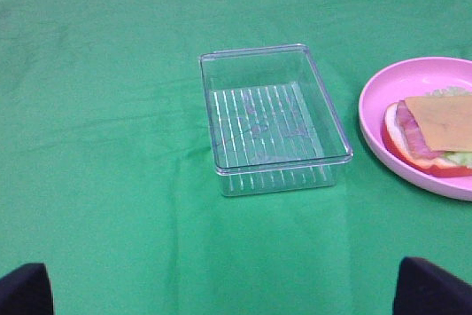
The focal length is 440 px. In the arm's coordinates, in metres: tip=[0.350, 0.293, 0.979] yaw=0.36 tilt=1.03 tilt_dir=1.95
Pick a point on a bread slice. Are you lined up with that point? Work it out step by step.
Bread slice: pixel (439, 168)
Going straight down, the gripper lands: below the picture
Error right in the picture: about 0.217 m
Error up in the picture: about 0.227 m
Picture right, in the arm's axes = (cos(yaw), sin(yaw)) = (cos(0.36), sin(0.36)) = (0.936, 0.352)
Picture up, in the arm's axes = (-sin(yaw), cos(yaw)) = (-0.352, 0.936)
Move = error right * picture right + error up * picture up = 0.217 * (0.936, 0.352) + 0.227 * (-0.352, 0.936) = (0.123, 0.289) m
Goal = tip + move = (0.350, 0.293) + (0.123, 0.289) = (0.473, 0.582) m
Length of the move = sqrt(0.123^2 + 0.289^2) = 0.314 m
Lined up (within 0.02 m)? 0.314 >= 0.02, so no
